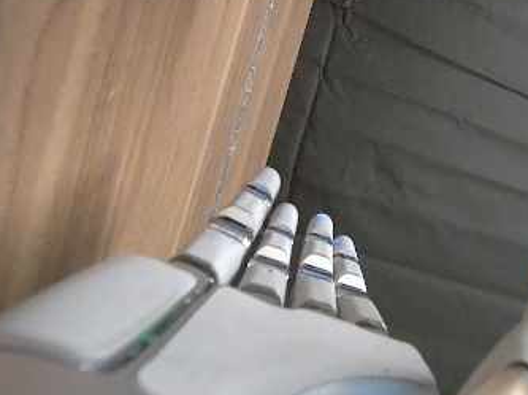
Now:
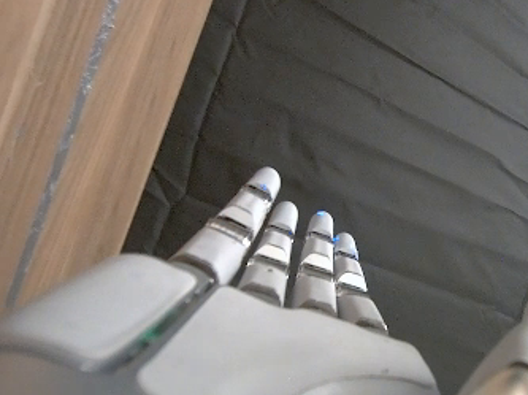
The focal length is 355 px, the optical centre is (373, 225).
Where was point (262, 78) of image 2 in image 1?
[348, 112]
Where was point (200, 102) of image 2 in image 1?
[293, 141]
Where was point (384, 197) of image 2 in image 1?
[469, 216]
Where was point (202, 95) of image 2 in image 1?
[294, 135]
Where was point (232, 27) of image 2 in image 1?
[318, 68]
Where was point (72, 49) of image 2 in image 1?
[228, 119]
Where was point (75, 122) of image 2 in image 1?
[221, 182]
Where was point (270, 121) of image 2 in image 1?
[357, 152]
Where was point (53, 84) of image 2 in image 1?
[215, 153]
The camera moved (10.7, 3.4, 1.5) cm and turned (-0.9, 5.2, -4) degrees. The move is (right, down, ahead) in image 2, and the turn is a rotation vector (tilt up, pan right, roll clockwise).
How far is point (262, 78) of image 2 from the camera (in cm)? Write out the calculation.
Match in image 1: (348, 112)
Lens distortion: small, but non-square pixels can throw off triangulation
Depth by eye: about 63.7 cm
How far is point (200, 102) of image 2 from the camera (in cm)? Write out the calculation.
Match in image 1: (293, 141)
Lens distortion: small, but non-square pixels can throw off triangulation
Depth by eye: about 61.9 cm
